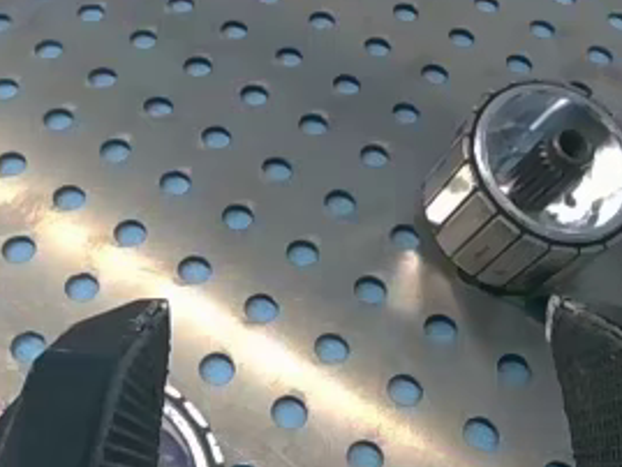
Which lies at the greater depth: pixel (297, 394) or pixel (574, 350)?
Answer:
pixel (297, 394)
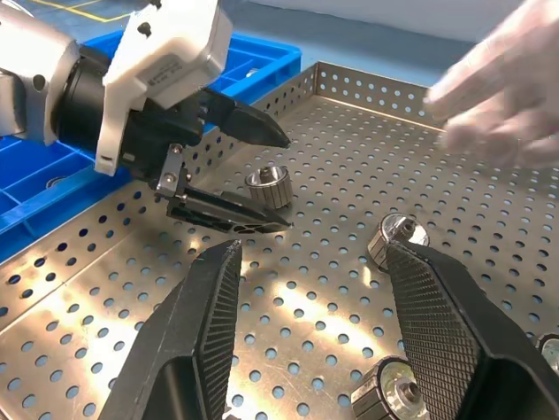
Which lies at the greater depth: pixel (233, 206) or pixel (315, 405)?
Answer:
pixel (233, 206)
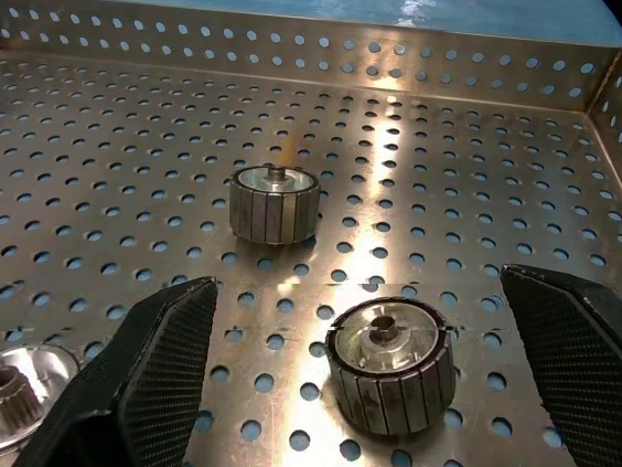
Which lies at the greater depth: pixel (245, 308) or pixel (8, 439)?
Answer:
pixel (245, 308)
